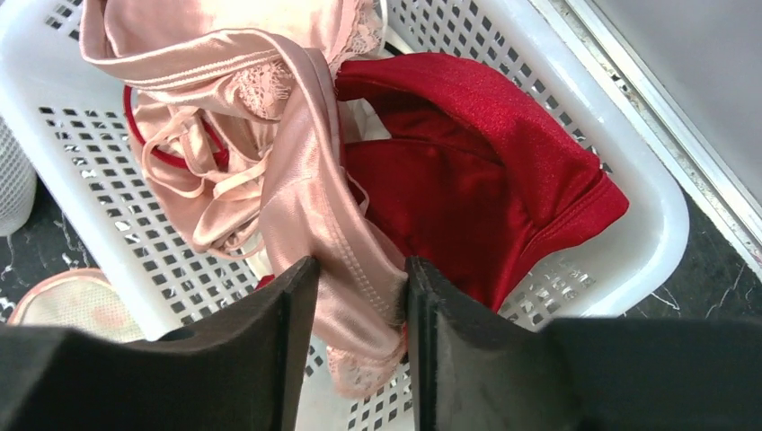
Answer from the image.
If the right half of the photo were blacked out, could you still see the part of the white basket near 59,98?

yes

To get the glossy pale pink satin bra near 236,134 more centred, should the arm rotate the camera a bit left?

yes

